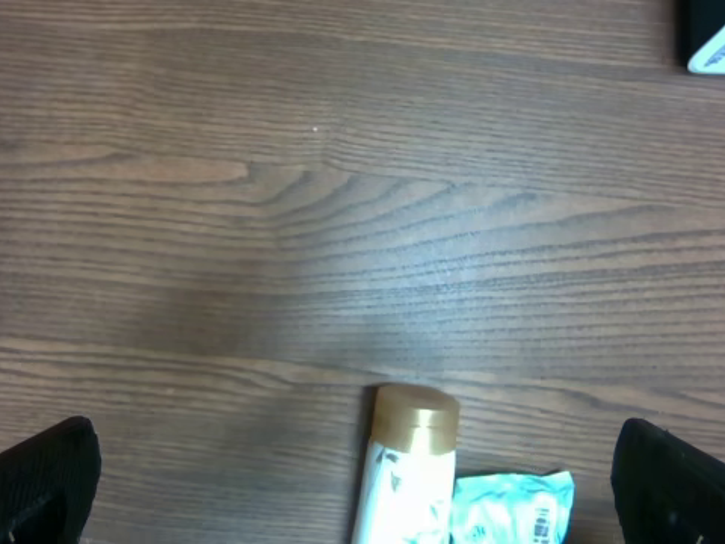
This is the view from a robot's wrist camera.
depth reading for pixel (x=53, y=41) - 12.1 inches
pixel (x=617, y=86) range from camera - 12.9 inches
pixel (x=695, y=115) depth value - 13.0 inches
range to pixel (x=459, y=40) - 12.7 inches
3D dist pixel (x=53, y=41) to pixel (x=459, y=40) - 10.3 inches
true distance pixel (x=617, y=86) to pixel (x=449, y=183) - 5.2 inches
camera range to pixel (x=182, y=460) - 11.6 inches
